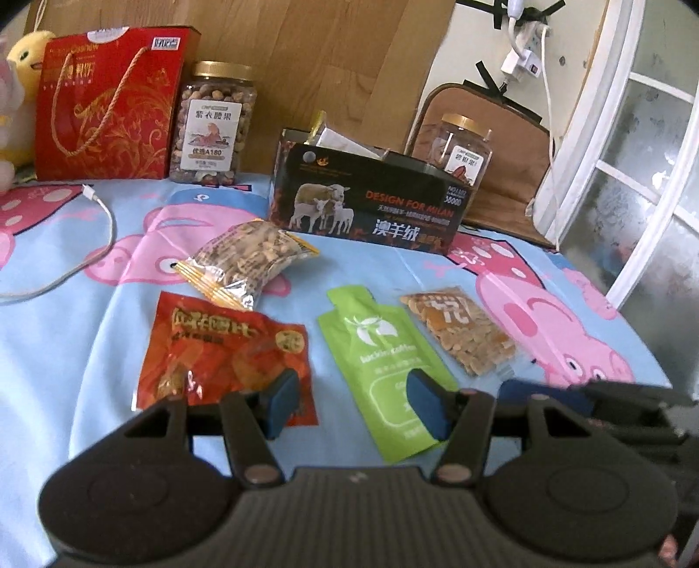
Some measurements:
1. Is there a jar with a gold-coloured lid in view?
Yes, there is.
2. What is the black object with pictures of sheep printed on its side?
It is a cardboard box.
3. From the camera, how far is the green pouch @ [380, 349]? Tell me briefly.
It's 0.189 meters away.
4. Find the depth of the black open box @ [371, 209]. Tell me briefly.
Roughly 0.296 meters from the viewpoint.
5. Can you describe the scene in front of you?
Several small packets lie on a light blue cloth printed with pink cartoon pigs. Behind them are a red gift bag, jars and a black box, with a wooden panel in the background and a glass-paned frame on the right. My black gripper shows along the bottom edge.
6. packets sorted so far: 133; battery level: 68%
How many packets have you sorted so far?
133 packets
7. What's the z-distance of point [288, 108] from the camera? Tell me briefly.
Roughly 0.435 meters.
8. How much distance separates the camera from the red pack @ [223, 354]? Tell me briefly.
Estimated at 0.145 meters.
